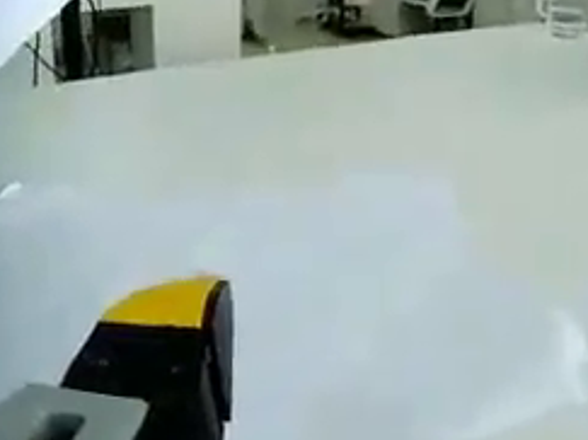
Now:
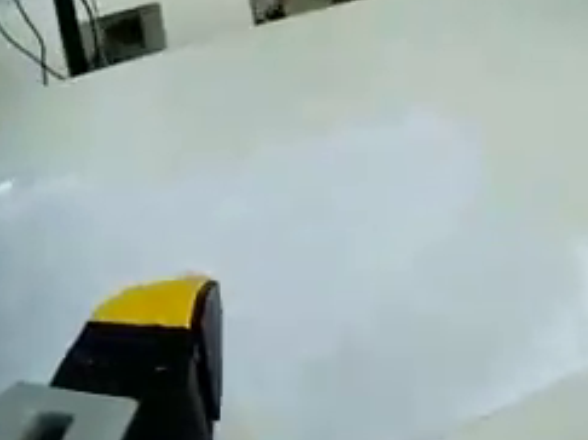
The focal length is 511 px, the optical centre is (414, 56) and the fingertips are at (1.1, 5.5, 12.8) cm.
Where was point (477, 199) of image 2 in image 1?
[467, 262]
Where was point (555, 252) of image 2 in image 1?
[533, 317]
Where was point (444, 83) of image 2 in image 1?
[441, 144]
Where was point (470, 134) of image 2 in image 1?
[464, 199]
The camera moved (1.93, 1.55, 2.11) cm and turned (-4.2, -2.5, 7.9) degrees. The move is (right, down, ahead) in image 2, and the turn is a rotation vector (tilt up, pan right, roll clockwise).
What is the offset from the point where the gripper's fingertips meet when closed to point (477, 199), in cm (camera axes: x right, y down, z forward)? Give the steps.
Same point in image 1: (467, 262)
Lens distortion: too large to triangulate
Depth ≈ 22.0 cm
Right of the camera ≈ 2.8 cm
Down from the camera ≈ 6.4 cm
Offset = (right, down, depth) − fingertips = (2.8, 6.4, 22.0) − (1.1, 5.5, 12.8) = (1.7, 0.9, 9.2) cm
Would the fingertips close on that exact spot? no
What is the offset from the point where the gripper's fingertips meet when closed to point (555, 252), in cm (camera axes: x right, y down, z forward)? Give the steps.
Same point in image 1: (533, 317)
Lens distortion: too large to triangulate
Depth ≈ 17.8 cm
Right of the camera ≈ 5.3 cm
Down from the camera ≈ 7.4 cm
Offset = (right, down, depth) − fingertips = (5.3, 7.4, 17.8) − (1.1, 5.5, 12.8) = (4.2, 1.9, 5.0) cm
Would the fingertips close on that exact spot? no
